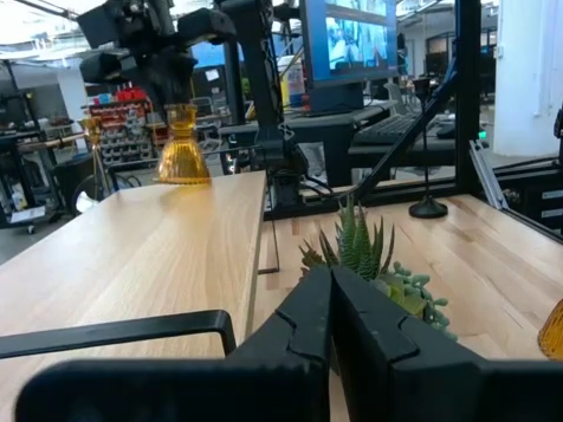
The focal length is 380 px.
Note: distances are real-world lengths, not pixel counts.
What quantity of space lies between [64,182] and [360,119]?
9.872 feet

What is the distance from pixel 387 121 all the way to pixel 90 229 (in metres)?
0.878

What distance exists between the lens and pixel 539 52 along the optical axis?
3017 mm

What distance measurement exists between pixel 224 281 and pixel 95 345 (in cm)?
8.4

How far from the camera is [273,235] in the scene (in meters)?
0.632

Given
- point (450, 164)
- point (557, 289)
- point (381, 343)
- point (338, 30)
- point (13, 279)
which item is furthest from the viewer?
point (338, 30)

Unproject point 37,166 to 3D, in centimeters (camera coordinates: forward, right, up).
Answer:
(351.6, -220.1, 40.5)

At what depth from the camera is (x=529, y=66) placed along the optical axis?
3083 millimetres

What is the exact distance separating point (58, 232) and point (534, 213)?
757 mm

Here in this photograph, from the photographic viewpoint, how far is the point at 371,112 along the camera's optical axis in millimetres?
1065

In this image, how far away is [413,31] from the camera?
340.2 cm

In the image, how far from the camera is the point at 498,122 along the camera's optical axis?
332.4 centimetres

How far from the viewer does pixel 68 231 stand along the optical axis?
1.139ft

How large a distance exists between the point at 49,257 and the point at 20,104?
12.774ft

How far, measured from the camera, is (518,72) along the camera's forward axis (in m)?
3.139

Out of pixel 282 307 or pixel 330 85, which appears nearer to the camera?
pixel 282 307

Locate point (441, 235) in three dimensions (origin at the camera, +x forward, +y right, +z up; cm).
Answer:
(54.6, 23.3, -3.6)

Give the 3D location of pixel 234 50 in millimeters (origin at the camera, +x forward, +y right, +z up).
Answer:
(1133, -136, 473)

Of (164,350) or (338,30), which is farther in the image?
(338,30)

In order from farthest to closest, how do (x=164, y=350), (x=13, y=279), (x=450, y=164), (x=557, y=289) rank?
(x=450, y=164), (x=557, y=289), (x=13, y=279), (x=164, y=350)

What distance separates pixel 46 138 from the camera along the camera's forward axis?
353.0cm

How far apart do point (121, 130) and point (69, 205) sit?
2.862 feet

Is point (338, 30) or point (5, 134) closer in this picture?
point (338, 30)
